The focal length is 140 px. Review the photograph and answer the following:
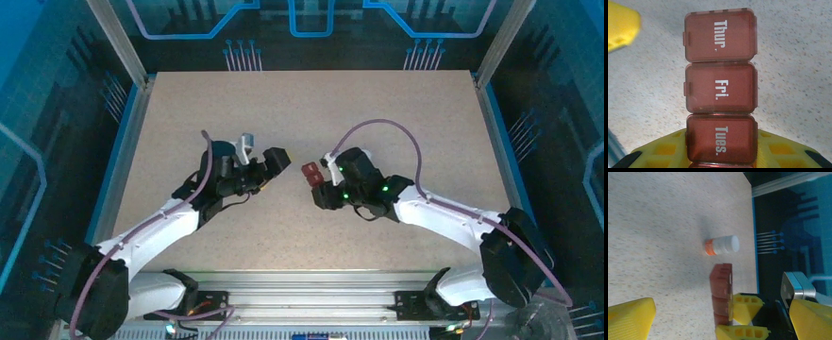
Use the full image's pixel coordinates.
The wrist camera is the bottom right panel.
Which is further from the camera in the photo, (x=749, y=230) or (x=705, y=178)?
(x=749, y=230)

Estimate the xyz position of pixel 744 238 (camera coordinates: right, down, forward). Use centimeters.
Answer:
(10.9, -7.4, 60.5)

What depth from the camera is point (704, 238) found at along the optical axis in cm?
36.2

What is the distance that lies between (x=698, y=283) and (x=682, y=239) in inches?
4.40

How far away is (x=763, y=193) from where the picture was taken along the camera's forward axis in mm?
771

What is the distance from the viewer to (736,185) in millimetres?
576

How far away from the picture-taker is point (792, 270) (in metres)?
0.677

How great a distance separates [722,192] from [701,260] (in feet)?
0.859

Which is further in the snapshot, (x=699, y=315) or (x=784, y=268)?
(x=784, y=268)

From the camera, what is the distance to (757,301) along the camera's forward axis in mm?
210

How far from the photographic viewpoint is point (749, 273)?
0.621 meters

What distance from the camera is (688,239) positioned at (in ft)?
1.014

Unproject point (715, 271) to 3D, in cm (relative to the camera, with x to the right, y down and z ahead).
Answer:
(-0.5, 1.8, 15.9)

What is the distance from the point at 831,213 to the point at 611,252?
80.4cm

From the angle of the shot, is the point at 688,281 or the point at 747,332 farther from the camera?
the point at 688,281

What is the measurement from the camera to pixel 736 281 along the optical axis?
50.3 cm

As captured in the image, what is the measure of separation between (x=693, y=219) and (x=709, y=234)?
0.071 m

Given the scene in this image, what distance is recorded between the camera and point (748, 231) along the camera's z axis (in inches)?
25.73

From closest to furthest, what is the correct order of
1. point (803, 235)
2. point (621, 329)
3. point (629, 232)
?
1. point (621, 329)
2. point (629, 232)
3. point (803, 235)

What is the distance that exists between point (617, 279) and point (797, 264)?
0.712 metres

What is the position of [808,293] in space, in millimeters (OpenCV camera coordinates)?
(97, 41, 147)

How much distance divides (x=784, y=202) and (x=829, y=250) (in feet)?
1.056

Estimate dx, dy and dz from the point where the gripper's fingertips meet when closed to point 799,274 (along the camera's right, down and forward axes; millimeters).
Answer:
(101, -10, 80)

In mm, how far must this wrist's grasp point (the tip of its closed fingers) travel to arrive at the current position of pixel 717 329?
100

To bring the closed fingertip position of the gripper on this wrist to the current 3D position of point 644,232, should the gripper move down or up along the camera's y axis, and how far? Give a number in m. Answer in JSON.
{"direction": "up", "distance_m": 0.072}

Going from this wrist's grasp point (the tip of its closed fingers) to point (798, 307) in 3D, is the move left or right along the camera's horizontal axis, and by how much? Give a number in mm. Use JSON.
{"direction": "right", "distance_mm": 48}

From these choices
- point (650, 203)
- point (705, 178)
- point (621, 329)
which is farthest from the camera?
point (705, 178)
